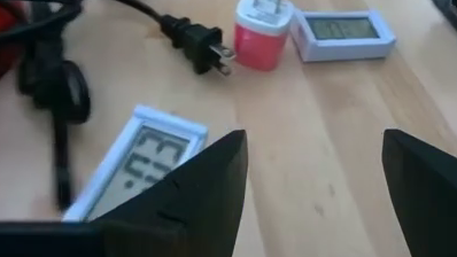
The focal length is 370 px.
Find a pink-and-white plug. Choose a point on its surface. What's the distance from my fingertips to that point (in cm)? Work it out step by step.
Where the fingertips would meet: pixel (319, 142), depth ~ 11.0 cm
Pink-and-white plug: pixel (262, 32), depth ~ 19.7 cm
Forward = object depth - fingertip depth = 19.7 - 11.0 = 8.7 cm
Right of the fingertips ~ -2.2 cm
Down from the fingertips ~ -4.3 cm
Total distance = sqrt(forward**2 + right**2 + down**2) = sqrt(8.7**2 + (-2.2)**2 + (-4.3)**2) = 10.0 cm
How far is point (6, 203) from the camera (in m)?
0.141
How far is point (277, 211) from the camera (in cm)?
16.0
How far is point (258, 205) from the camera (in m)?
0.160
